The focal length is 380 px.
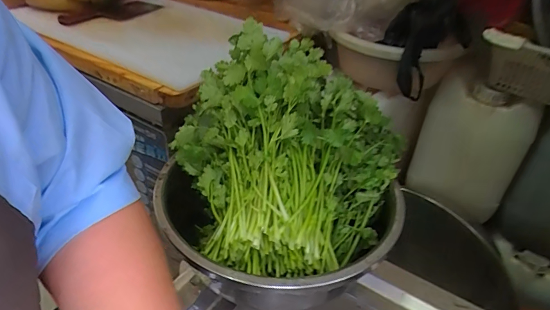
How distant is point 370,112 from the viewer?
0.463 metres

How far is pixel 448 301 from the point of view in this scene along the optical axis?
45.4cm

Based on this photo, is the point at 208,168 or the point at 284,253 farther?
the point at 208,168

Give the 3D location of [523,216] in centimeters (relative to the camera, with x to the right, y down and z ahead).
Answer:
(59.4, 14.7, 91.6)

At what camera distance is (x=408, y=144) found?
3.335 ft

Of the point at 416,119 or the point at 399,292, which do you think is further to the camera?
the point at 416,119

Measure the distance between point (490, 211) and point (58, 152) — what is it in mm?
1015

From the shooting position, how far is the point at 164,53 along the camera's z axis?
39.91 inches

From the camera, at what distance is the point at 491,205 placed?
0.975 m

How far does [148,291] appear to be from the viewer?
0.275 m

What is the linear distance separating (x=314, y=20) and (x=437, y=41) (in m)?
0.299

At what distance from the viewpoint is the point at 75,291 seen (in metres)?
0.266

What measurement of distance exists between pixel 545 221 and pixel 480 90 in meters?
0.362

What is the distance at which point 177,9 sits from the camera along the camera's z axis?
1139 millimetres

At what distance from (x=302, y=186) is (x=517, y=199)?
74.6 centimetres

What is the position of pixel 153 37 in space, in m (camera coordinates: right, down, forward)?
(-0.337, -0.325, 1.062)

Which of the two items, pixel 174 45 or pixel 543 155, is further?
pixel 174 45

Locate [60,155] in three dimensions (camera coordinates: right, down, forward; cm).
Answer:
(-14.4, 0.0, 25.7)

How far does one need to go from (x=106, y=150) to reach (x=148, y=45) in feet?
2.659

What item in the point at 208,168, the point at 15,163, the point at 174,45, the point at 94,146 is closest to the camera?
the point at 15,163

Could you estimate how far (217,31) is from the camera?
1.044 metres

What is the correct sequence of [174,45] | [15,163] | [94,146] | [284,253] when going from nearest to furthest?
[15,163] → [94,146] → [284,253] → [174,45]

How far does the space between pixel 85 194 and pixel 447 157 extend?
0.904m
